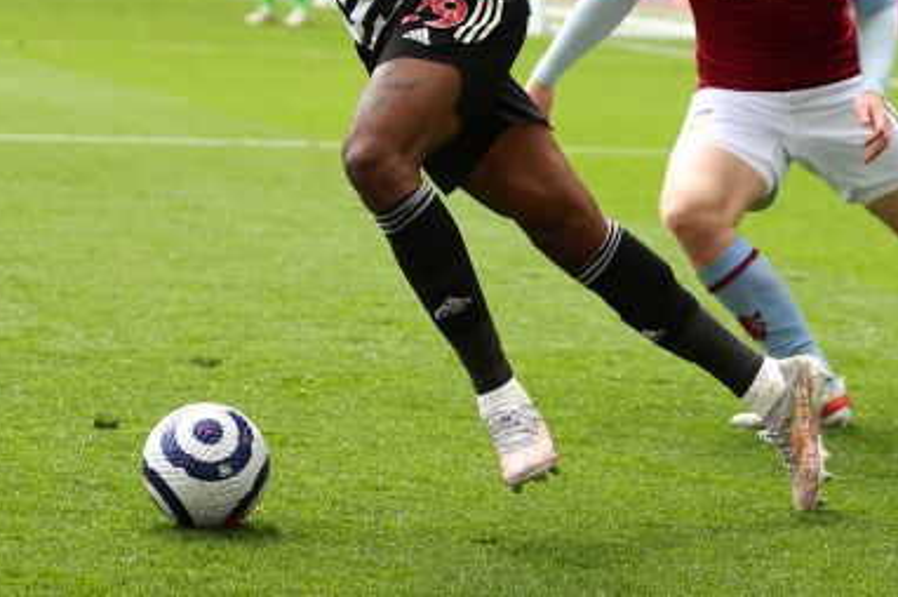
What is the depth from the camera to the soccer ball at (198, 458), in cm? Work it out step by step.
Edge pixels: (140, 466), (271, 466)
True span parallel to the image plane ≈ 26.6 cm
Span in pixels = 271 - 140 = 131 px
Focal length ≈ 2760 px
Depth = focal length · true span / span in pixels = 2760 · 26.6 / 131 = 560.4 cm
